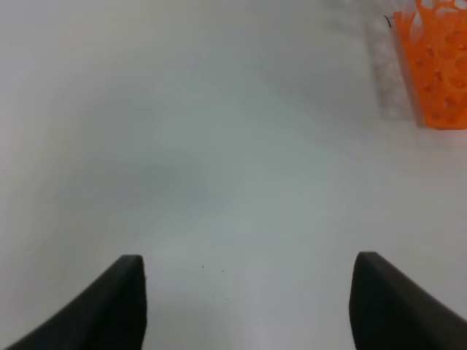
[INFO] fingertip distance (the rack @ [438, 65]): 15in.
